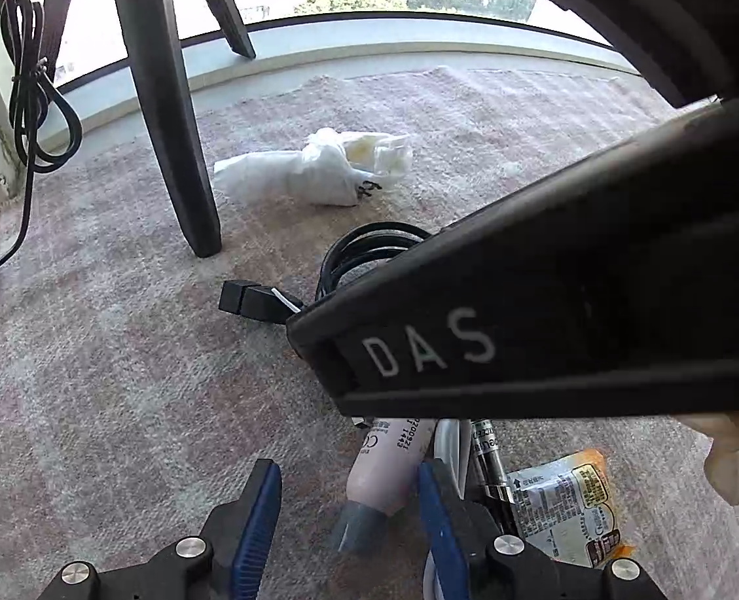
Depth of the surface at (493, 142) from the viewer?
24.9 cm
Would the surface at (396, 481) be farther from the viewpoint than the surface at (131, 249)? (Y/N)
N
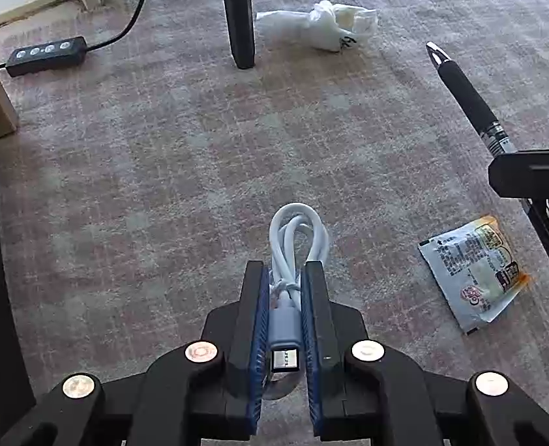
Depth of the surface at (115, 202) from the viewer?
22.2 cm
Would the surface at (49, 139) be farther from the viewpoint than the surface at (337, 311)? (Y/N)
Y
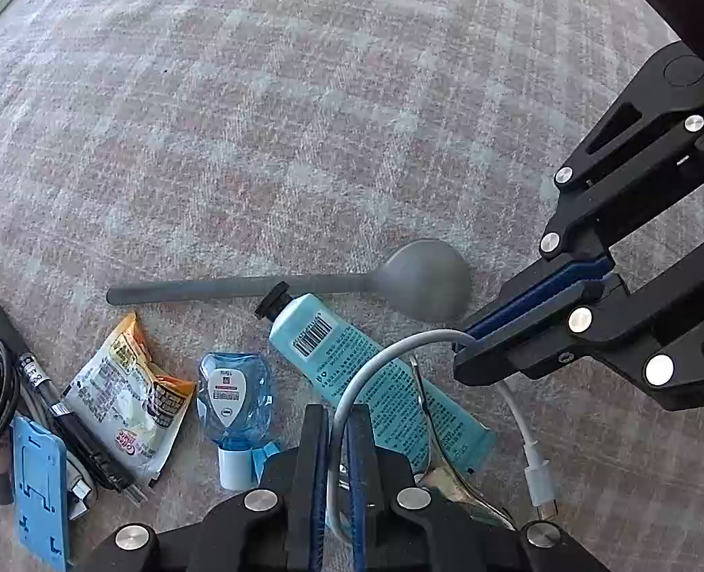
Depth of the surface at (102, 80) from the viewer?
20.0 cm
Would the surface at (115, 115) be farther from the viewpoint than the surface at (15, 437)? (Y/N)
Y
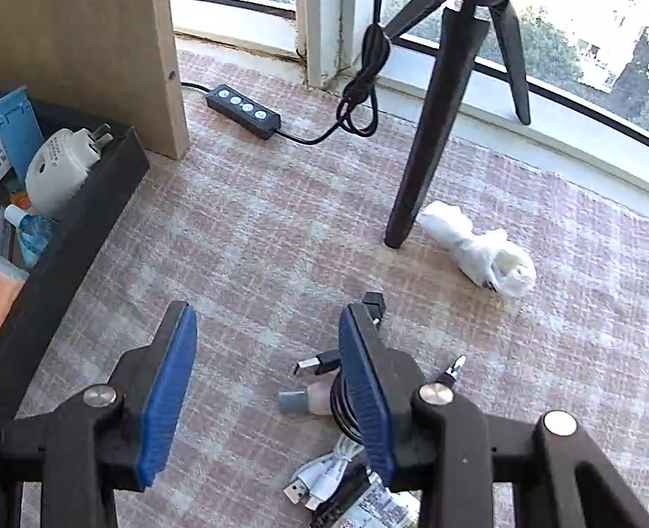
Depth of the surface at (318, 268) from the viewer?
28.9 cm
Would the surface at (398, 276) be farther from the viewpoint than the surface at (21, 421)? (Y/N)
Y
